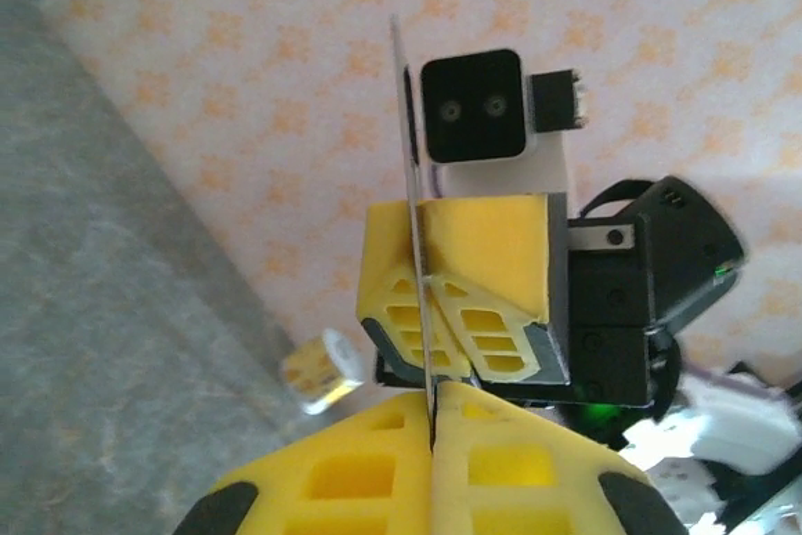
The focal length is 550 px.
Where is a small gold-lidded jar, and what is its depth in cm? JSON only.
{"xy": [321, 371], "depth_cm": 58.8}
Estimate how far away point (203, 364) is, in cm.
49.3
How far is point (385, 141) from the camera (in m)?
0.71
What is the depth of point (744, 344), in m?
0.70
